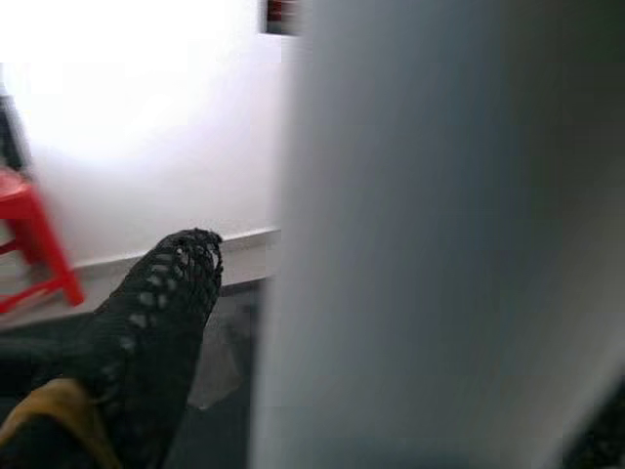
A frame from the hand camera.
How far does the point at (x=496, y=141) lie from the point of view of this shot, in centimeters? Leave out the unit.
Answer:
5.0
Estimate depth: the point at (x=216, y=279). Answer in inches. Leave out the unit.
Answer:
3.5
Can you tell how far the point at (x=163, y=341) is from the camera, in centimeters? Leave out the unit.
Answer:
6.4
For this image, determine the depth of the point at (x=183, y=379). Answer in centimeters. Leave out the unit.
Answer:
6.8
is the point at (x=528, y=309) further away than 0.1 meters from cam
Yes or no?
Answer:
no
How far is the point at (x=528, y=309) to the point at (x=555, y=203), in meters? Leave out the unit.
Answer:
0.014
